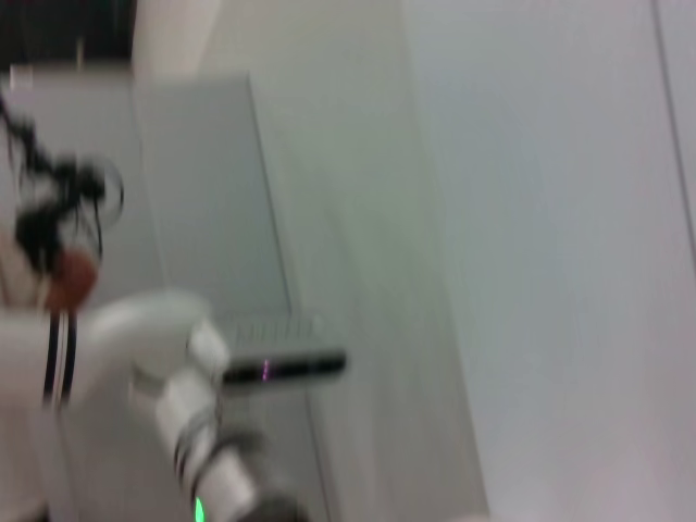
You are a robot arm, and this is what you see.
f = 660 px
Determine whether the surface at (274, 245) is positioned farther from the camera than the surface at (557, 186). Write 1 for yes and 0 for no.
1
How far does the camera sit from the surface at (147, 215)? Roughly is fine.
~997 mm
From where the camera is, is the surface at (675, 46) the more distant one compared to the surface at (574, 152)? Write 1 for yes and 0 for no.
0
